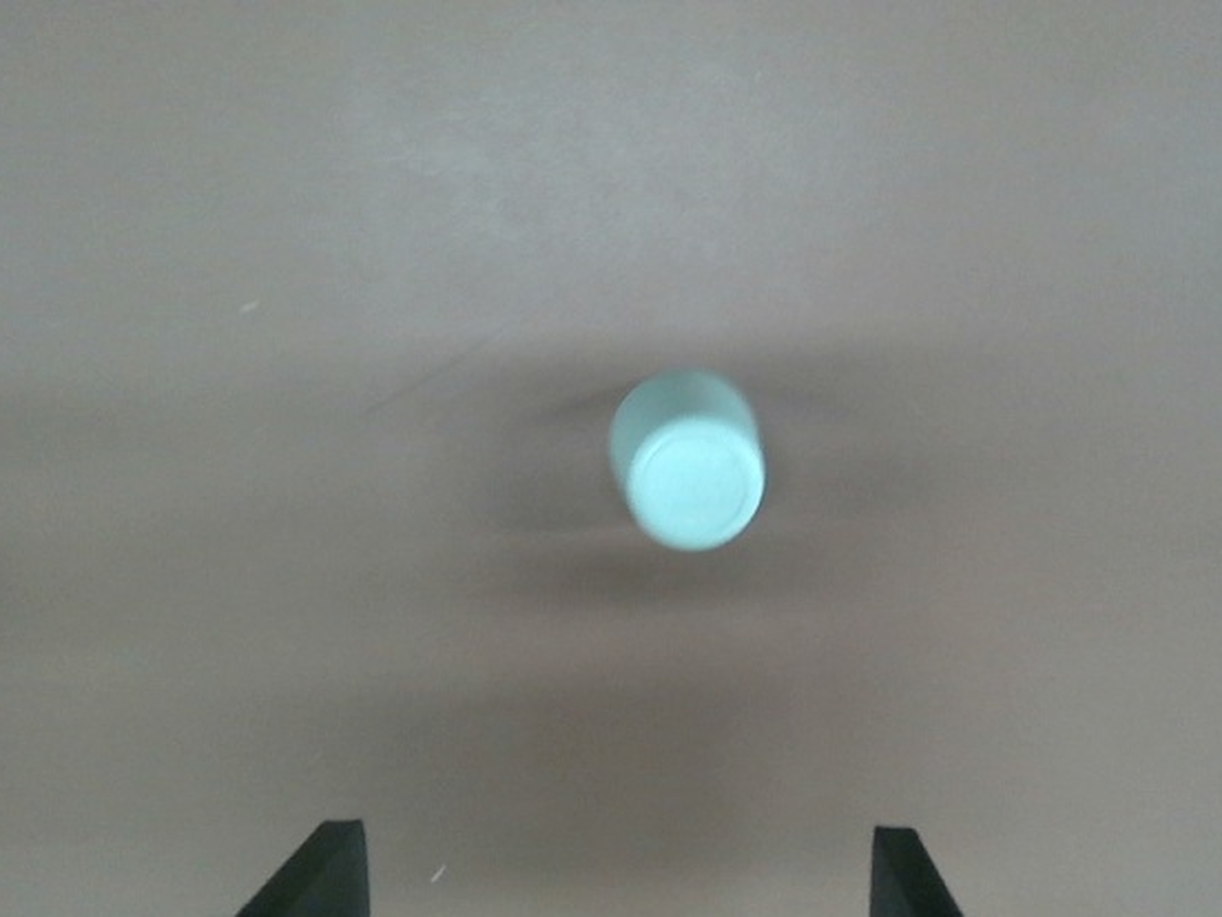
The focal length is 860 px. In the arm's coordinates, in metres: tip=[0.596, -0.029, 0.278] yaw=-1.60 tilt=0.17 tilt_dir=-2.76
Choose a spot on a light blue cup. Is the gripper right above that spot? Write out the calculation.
Light blue cup: at (687, 455)
Going straight down, the gripper lands at: (619, 501)
Gap right in the picture ≈ 0.028 m
Gap up in the picture ≈ 0.040 m
Picture right, in the arm's axes = (cos(yaw), sin(yaw)) = (cos(-1.60), sin(-1.60)) = (-0.029, -1.000)
Picture up, in the arm's axes = (-sin(yaw), cos(yaw)) = (1.000, -0.029)
Move = gap right × picture right + gap up × picture up = 0.028 × (-0.029, -1.000) + 0.040 × (1.000, -0.029) = (0.039, -0.029) m
Goal = tip + move = (0.596, -0.029) + (0.039, -0.029) = (0.635, -0.058) m
Distance to move = √(0.039² + (-0.029)²) = 0.049 m
Lined up (within 0.02 m)? 0.049 ≥ 0.02, so no
